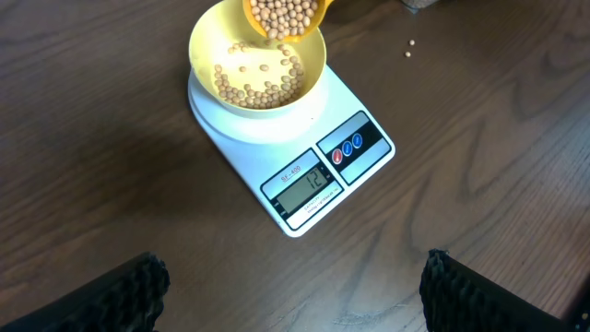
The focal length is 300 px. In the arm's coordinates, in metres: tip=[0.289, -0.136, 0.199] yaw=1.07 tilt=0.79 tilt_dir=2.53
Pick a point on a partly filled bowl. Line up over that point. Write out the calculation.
Partly filled bowl: pixel (205, 45)
Where the gripper would land: (271, 270)
Offset right in the image ≈ -0.071 m
Offset up in the image ≈ 0.192 m
Image right, in the arm's axes = (cos(yaw), sin(yaw)) = (cos(1.07), sin(1.07)) = (0.480, 0.877)
Image up, in the arm's axes = (-sin(yaw), cos(yaw)) = (-0.877, 0.480)
Move = offset right × image right + offset up × image up = -0.071 × (0.480, 0.877) + 0.192 × (-0.877, 0.480) = (-0.202, 0.030) m
Goal = tip + move = (0.289, -0.136) + (-0.202, 0.030) = (0.087, -0.106) m
Distance to move = √((-0.202)² + 0.030²) = 0.204 m
Lined up before the move (within 0.02 m)? 0.204 ≥ 0.02, so no
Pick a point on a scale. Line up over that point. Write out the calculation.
Scale: pixel (241, 147)
Where the gripper would land: (271, 270)
Offset right in the image ≈ -0.034 m
Offset up in the image ≈ 0.115 m
Image right, in the arm's axes = (cos(yaw), sin(yaw)) = (cos(1.07), sin(1.07)) = (0.480, 0.877)
Image up, in the arm's axes = (-sin(yaw), cos(yaw)) = (-0.877, 0.480)
Move = offset right × image right + offset up × image up = -0.034 × (0.480, 0.877) + 0.115 × (-0.877, 0.480) = (-0.117, 0.025) m
Goal = tip + move = (0.289, -0.136) + (-0.117, 0.025) = (0.172, -0.111) m
Distance to move = √((-0.117)² + 0.025²) = 0.120 m
Lined up before the move (within 0.02 m)? 0.120 ≥ 0.02, so no
